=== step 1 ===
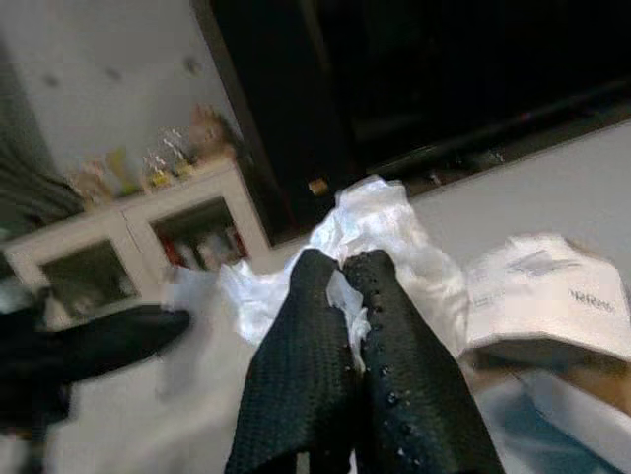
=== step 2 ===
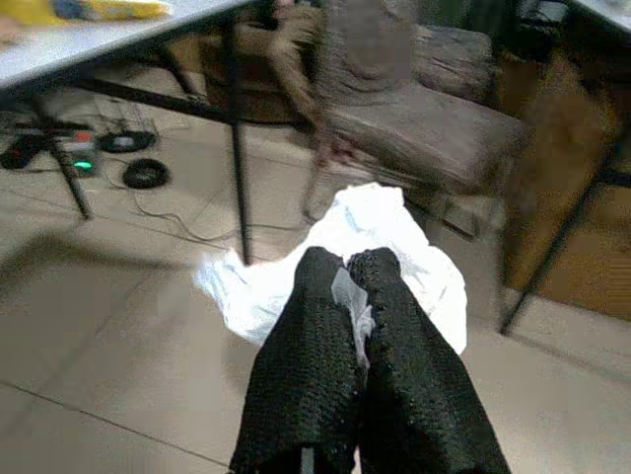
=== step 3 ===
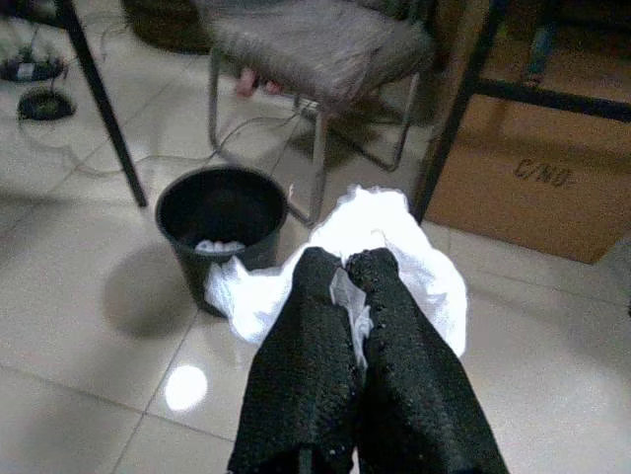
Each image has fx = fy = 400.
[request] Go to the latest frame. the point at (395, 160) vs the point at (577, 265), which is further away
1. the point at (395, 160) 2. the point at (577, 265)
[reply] 1
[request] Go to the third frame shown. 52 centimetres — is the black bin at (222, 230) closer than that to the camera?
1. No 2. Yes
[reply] 1
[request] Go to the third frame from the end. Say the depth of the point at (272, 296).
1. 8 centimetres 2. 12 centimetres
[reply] 2
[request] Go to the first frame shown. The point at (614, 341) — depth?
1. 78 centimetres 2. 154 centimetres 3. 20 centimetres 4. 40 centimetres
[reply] 3
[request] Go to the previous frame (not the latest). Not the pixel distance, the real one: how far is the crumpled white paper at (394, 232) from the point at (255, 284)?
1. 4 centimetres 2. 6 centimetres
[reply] 1
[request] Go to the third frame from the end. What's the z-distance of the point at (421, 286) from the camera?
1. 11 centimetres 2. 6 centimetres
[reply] 1
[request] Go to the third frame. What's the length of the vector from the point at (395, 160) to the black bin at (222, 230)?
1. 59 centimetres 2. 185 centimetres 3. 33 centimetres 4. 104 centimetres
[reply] 1
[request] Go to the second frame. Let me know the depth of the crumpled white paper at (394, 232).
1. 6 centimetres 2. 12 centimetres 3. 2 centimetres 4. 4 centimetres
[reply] 2
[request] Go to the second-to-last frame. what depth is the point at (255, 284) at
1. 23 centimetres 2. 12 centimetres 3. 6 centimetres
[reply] 2
